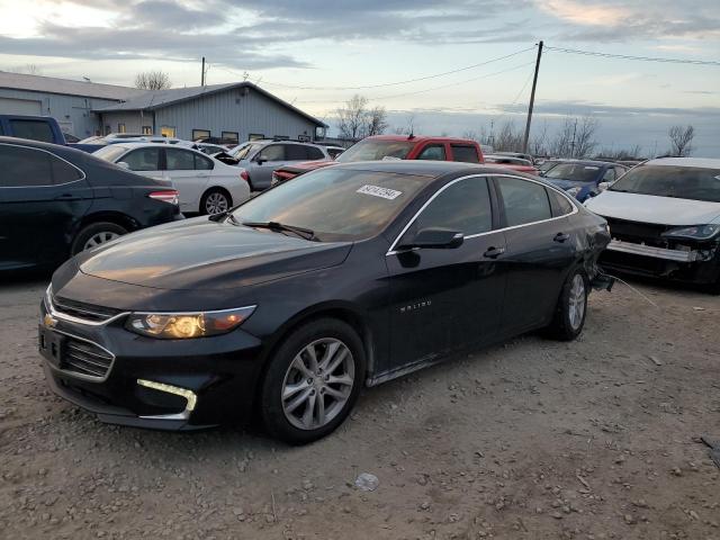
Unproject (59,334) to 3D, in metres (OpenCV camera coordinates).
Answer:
(-1.58, 0.34, 3.21)

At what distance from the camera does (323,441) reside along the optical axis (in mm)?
3498

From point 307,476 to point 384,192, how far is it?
1989mm

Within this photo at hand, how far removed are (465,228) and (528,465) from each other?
5.54ft

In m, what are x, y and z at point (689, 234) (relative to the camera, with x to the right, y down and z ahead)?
(4.15, -0.45, 7.70)

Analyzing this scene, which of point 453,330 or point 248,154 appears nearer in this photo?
point 453,330

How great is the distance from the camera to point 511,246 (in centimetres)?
464

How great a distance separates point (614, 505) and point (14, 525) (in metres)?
2.81

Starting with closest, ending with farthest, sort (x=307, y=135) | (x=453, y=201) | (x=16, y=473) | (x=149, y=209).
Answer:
(x=16, y=473) < (x=453, y=201) < (x=149, y=209) < (x=307, y=135)

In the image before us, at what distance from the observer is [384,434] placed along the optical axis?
3645 millimetres

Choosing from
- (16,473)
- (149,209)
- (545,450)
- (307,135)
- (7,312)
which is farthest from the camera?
(307,135)

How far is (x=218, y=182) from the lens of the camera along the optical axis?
40.8 ft

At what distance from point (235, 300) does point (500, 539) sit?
1682mm

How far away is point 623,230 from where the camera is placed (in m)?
8.20

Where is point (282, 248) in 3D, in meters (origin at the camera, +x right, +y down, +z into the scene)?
(-0.46, -0.13, 3.62)

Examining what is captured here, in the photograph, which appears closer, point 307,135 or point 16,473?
point 16,473

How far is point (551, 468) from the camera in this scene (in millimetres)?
3387

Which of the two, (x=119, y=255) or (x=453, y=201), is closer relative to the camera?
(x=119, y=255)

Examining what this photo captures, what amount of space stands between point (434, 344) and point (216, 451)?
5.15 ft

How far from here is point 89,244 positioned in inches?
258

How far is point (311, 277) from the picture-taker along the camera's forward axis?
11.0 feet

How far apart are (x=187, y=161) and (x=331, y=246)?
30.7ft

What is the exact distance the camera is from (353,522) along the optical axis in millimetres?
2814
